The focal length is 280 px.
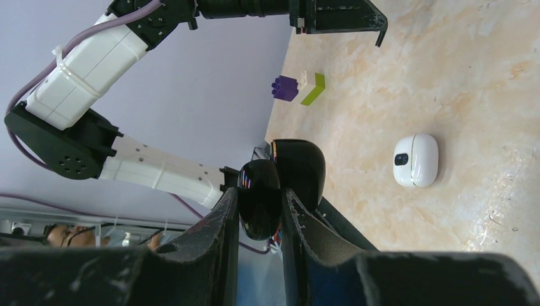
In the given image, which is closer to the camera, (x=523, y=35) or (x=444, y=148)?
(x=523, y=35)

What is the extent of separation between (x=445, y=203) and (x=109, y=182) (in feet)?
2.66

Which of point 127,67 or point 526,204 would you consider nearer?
point 526,204

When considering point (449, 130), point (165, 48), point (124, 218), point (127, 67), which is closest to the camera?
point (449, 130)

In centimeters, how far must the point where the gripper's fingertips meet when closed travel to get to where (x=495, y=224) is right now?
19.2

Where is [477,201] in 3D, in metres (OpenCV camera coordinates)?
(0.172, 0.038, 0.226)

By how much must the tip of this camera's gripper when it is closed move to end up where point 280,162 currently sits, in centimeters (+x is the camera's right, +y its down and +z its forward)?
(0.9, -1.7, -0.1)

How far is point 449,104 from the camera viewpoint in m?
0.26

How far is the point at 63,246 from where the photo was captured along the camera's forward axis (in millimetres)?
739

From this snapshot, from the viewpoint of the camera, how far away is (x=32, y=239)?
2.313 ft

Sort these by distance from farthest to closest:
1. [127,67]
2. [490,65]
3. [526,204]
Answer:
[127,67] > [490,65] > [526,204]

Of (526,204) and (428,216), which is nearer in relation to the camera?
(526,204)

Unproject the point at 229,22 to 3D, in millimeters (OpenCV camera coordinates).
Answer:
(-108, -352, 731)

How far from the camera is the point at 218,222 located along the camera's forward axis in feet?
0.31

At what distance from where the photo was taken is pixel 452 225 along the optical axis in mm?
242

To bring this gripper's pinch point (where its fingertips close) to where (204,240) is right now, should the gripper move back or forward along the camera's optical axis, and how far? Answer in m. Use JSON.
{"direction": "back", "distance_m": 0.069}

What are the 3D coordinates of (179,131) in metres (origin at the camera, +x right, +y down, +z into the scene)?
(-0.258, -0.066, 0.782)

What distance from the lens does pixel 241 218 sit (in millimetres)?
133

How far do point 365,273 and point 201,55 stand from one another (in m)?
0.78

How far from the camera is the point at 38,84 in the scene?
1.113 feet

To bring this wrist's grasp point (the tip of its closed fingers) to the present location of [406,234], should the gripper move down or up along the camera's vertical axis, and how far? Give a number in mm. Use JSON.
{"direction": "down", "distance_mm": 63}

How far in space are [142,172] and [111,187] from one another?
437 mm

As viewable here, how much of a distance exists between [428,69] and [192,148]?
2.143ft

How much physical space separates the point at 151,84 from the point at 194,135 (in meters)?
0.18

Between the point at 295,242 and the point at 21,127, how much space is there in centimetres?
40.3

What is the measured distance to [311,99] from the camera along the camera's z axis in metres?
0.54

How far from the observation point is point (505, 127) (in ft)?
0.71
